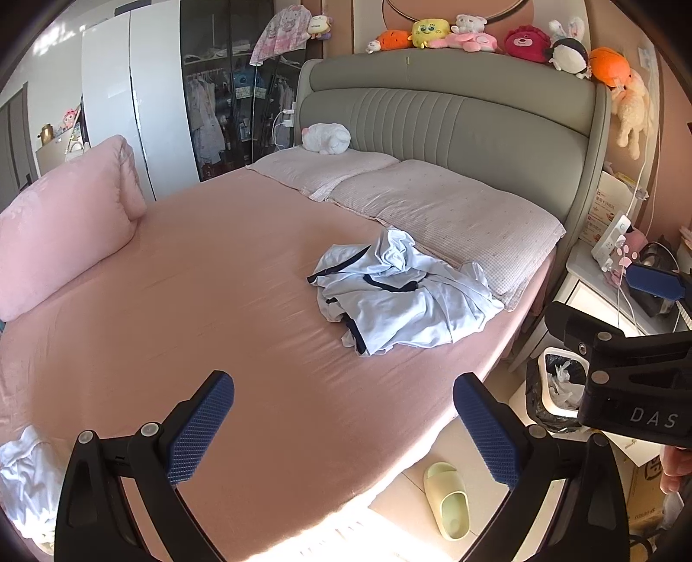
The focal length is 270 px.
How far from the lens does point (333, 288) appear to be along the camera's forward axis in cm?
47.5

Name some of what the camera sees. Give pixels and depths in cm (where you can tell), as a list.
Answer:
- large pink cushion [60, 225]
- pink bed sheet [194, 303]: 48.2 cm
- grey headboard [454, 116]: 72.0 cm

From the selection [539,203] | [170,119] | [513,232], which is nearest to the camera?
[513,232]

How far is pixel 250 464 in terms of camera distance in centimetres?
26.7

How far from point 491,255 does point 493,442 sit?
0.514m

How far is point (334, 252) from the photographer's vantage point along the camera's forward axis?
0.515m

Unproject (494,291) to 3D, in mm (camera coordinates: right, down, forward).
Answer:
(304, -9, 474)

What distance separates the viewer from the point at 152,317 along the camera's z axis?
1.491 feet

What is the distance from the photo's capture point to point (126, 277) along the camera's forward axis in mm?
559

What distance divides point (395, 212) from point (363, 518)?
2.731 ft

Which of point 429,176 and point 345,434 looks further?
point 429,176

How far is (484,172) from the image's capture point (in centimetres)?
73.2

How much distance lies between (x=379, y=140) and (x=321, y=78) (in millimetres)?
609

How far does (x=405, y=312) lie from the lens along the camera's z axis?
0.382m

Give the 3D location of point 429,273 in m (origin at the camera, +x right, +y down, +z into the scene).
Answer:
(0.150, -0.039, 0.446)

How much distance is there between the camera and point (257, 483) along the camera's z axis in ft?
0.818

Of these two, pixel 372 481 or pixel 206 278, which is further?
pixel 206 278

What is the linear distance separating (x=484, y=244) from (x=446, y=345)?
0.265m
